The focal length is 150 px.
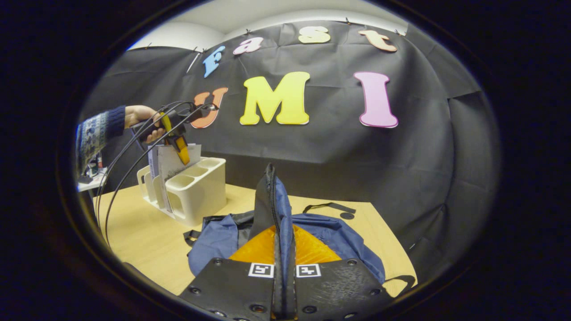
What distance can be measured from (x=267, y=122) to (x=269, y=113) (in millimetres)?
51

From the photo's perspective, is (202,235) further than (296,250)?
Yes

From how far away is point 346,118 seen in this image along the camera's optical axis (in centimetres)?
54.3

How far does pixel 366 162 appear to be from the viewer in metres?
0.552

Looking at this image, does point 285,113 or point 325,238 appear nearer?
point 325,238

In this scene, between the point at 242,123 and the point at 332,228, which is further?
the point at 242,123

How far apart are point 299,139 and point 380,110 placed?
40.2cm

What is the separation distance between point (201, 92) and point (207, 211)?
0.965 meters

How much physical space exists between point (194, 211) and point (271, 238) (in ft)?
1.131

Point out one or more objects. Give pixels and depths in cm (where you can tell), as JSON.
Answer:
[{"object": "cream plastic bookshelf", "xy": [196, 191], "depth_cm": 35.9}, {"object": "wooden bench", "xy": [138, 236]}, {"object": "blue fabric schoolbag", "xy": [330, 236], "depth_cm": 31.8}]

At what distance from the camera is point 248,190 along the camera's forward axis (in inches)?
28.15

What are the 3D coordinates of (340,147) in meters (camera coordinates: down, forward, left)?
(-0.128, 0.574, -0.237)

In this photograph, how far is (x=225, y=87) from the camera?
731 millimetres

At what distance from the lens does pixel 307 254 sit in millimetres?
87

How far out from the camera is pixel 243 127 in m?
0.718

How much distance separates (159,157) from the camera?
0.329m

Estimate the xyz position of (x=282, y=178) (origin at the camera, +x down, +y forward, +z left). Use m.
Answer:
(0.022, 0.680, 0.008)

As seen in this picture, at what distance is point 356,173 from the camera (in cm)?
57.7
